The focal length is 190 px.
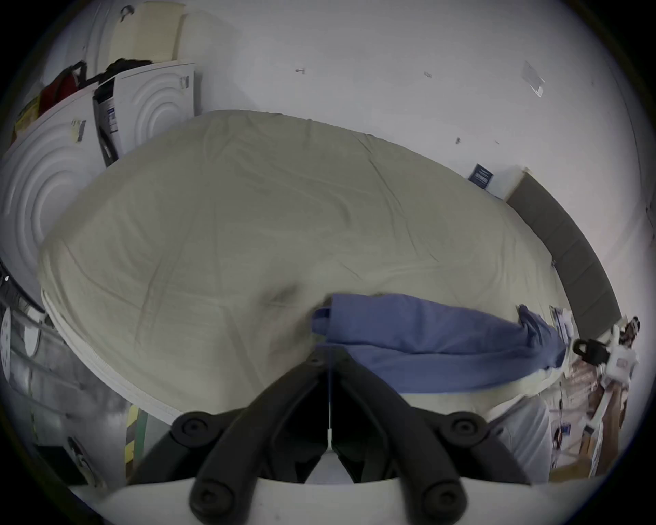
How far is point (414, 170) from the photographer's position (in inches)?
24.86

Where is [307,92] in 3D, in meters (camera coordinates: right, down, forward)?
(-0.115, -0.930, 0.786)

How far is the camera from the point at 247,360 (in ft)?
0.591

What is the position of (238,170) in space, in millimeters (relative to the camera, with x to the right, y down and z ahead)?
(-201, -209, 374)

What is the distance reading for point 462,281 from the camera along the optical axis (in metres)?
0.321

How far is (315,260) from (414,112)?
1.089m

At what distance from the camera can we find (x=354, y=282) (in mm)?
268

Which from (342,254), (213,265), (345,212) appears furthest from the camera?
(345,212)

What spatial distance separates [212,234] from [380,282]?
26.4cm

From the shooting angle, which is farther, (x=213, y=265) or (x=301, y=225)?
(x=301, y=225)

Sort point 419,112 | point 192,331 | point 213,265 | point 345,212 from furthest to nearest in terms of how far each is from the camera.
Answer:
point 419,112 → point 345,212 → point 213,265 → point 192,331

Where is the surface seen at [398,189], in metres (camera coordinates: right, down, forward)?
(0.188, -0.197, 0.476)

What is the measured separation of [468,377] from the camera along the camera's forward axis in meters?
0.208

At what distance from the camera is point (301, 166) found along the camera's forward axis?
434mm

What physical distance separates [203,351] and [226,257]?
0.129m

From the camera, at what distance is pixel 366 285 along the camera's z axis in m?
0.269

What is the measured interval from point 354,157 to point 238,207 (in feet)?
1.375

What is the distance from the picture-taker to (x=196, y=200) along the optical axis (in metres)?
0.294

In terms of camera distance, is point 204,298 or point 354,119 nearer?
point 204,298

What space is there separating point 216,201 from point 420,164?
31.98 inches

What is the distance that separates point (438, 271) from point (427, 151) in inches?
39.67

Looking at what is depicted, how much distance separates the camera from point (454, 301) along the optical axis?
0.288m
